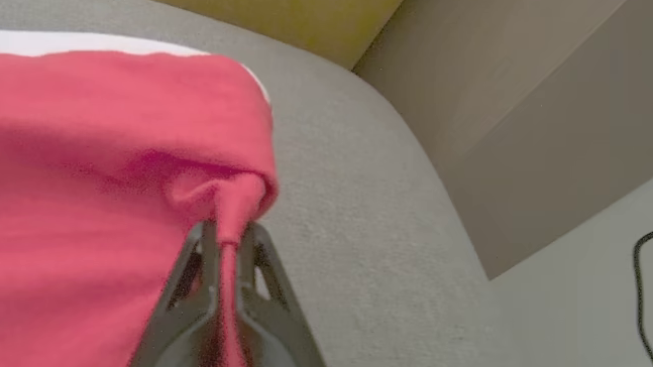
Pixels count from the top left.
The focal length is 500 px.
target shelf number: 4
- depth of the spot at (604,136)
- 556 mm
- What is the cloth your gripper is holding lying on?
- A grey padded surface
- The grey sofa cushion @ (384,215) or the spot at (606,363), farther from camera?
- The spot at (606,363)
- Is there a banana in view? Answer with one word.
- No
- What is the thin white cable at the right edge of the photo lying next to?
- The cable at the right edge is black, not white, and it lies on a pale surface.
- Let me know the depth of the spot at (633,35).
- 441 mm
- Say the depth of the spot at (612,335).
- 583 mm
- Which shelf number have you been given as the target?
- The target shelf number is 4.
